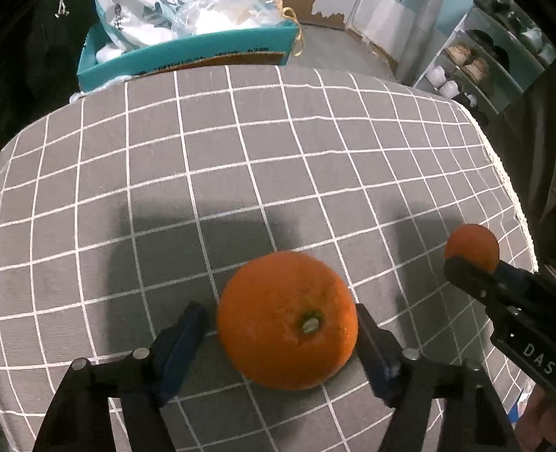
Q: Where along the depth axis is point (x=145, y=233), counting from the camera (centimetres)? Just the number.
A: 12.2
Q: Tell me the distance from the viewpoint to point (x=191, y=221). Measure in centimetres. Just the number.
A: 13.2
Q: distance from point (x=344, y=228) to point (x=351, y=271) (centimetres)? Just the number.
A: 2.9
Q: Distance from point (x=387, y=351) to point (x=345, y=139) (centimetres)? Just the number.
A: 15.9
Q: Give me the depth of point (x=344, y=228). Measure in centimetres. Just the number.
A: 15.5
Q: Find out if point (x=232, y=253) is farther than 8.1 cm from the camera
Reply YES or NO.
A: YES
